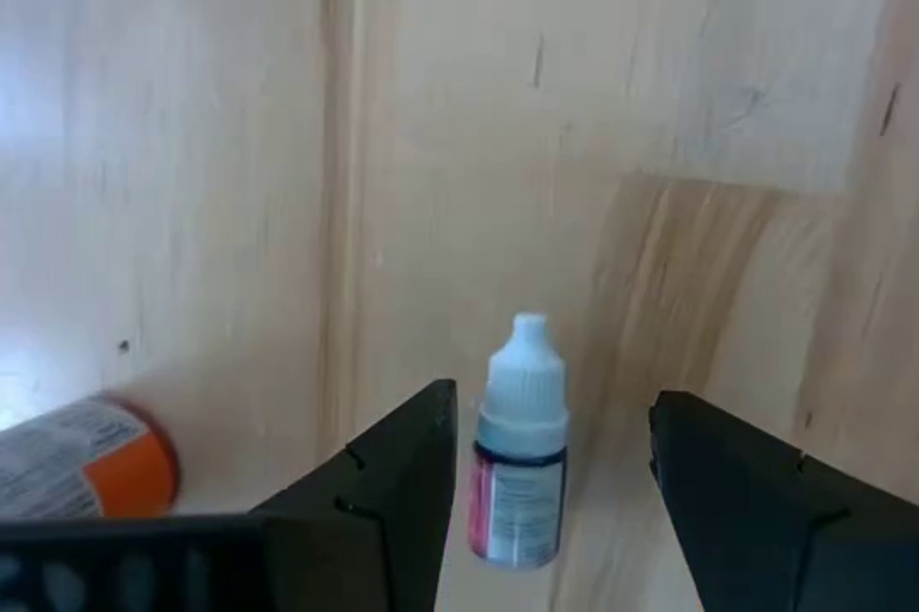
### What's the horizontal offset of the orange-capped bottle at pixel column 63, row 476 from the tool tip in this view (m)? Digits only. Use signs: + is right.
-0.096

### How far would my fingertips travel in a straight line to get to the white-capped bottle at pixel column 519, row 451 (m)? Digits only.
0.013

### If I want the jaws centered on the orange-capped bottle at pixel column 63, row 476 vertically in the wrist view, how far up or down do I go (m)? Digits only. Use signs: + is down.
+0.010

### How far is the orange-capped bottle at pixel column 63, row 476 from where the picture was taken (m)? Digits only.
0.105

